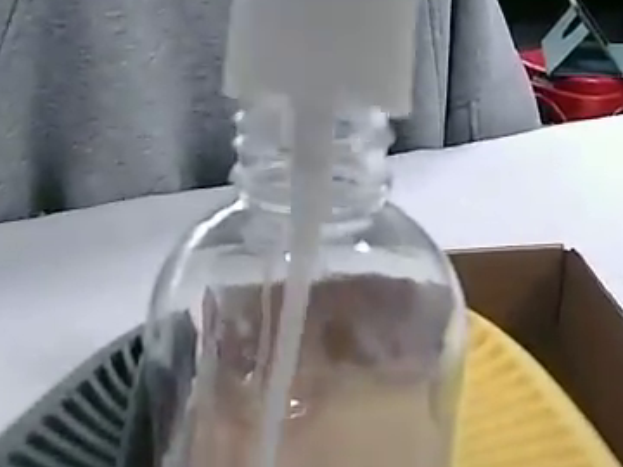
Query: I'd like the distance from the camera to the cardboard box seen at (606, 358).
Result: 30.6 cm.
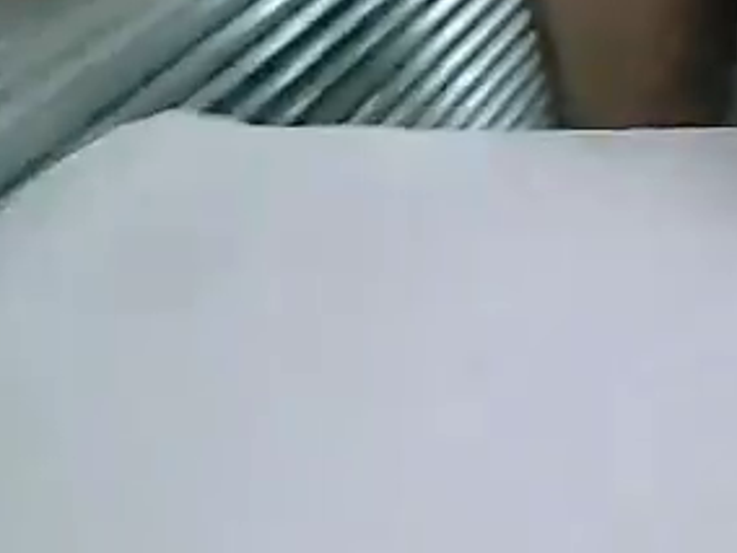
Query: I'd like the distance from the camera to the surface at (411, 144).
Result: 55.4 cm.
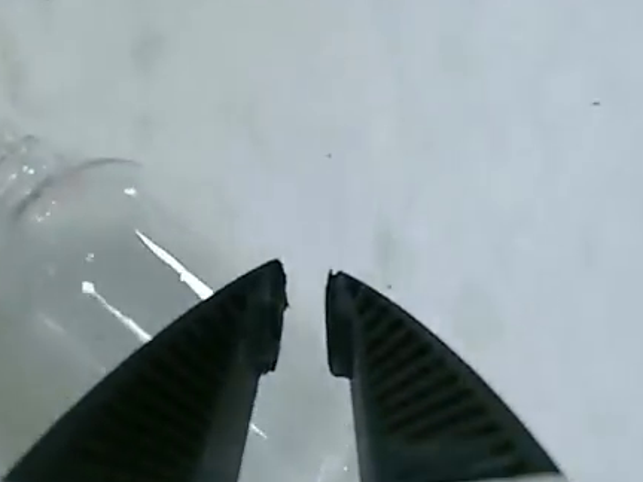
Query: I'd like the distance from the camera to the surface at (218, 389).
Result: 10.5 cm.
